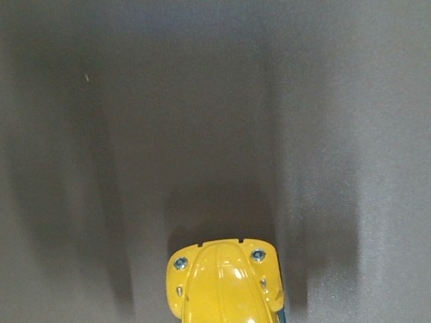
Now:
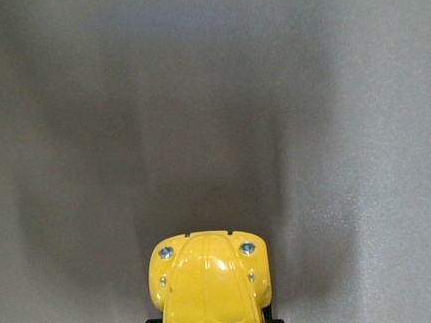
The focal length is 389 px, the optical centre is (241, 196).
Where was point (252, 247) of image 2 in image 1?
moved
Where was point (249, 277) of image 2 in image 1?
moved
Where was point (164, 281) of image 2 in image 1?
moved
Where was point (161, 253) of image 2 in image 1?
moved
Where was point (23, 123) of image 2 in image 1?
out of view
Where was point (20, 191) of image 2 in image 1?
out of view
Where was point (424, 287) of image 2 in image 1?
out of view
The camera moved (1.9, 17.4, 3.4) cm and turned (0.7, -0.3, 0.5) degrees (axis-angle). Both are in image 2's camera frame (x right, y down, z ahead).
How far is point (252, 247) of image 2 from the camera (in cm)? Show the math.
Match in image 1: it moved, so can't triangulate
Depth ~ 13.9 cm
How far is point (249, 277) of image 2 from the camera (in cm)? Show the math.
Match in image 1: it moved, so can't triangulate
Depth ~ 13.5 cm
